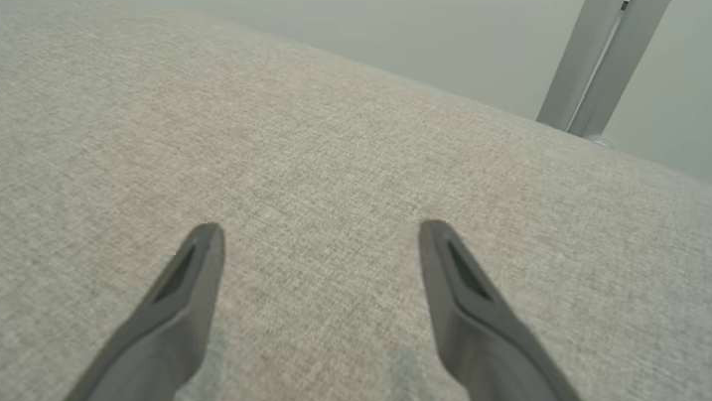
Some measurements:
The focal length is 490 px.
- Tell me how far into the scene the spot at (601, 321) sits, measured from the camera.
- 14.8 centimeters
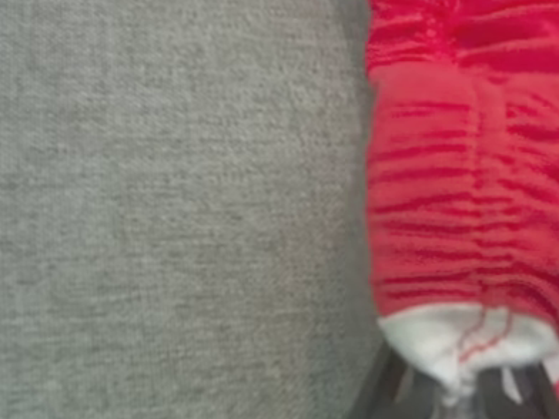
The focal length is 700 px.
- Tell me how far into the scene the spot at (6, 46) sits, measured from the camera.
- 13.8 centimeters
